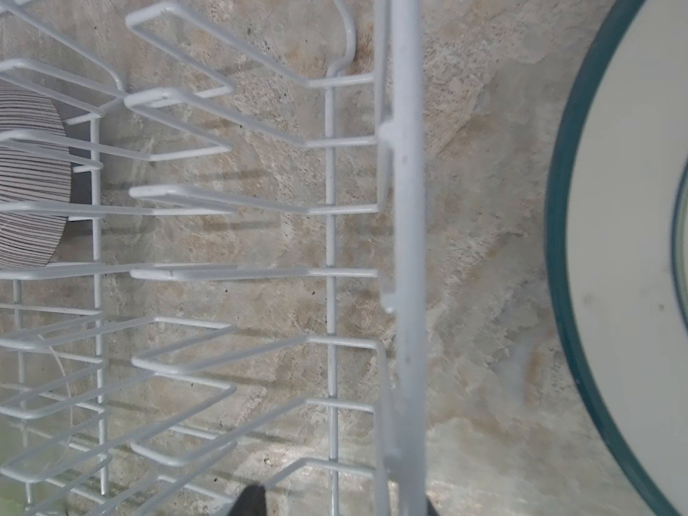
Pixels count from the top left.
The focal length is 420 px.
<question>How long would a straight line from the point at (217,41) to the point at (138,258) be?
1. 12.5cm 2. 6.3cm</question>
<answer>1</answer>
<question>Work out how much farther the point at (282,29) lies from the camera than the point at (667,460) does.
1. 4.5cm 2. 9.3cm</question>
<answer>2</answer>
<question>Quick one: depth of the point at (277,514)?
1. 12.6cm 2. 21.2cm</question>
<answer>2</answer>
